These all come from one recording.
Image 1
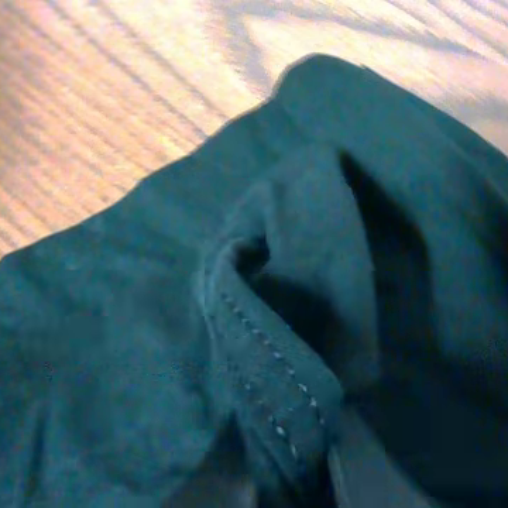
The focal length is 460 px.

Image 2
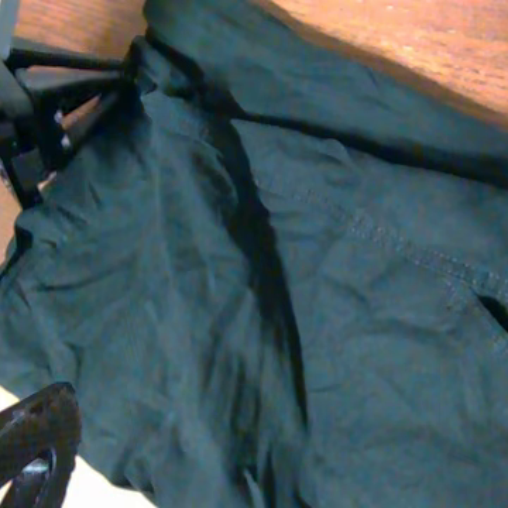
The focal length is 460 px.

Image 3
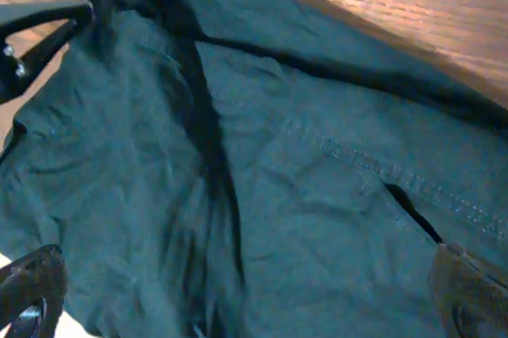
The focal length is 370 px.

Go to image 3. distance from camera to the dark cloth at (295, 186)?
0.258 m
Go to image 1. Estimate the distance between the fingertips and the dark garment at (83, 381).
0.077 m
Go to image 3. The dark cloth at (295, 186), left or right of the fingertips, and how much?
right 0.034 m
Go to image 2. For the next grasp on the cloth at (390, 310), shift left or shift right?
right
